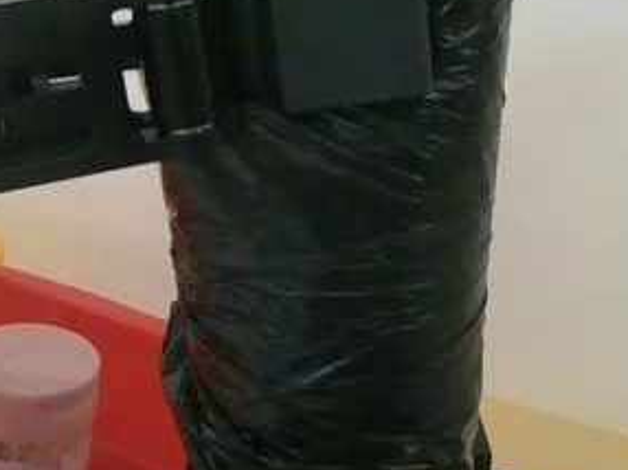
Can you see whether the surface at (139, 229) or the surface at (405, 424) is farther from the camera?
The surface at (139, 229)
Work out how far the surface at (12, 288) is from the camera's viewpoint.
38.7 cm
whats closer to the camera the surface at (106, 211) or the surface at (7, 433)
The surface at (7, 433)
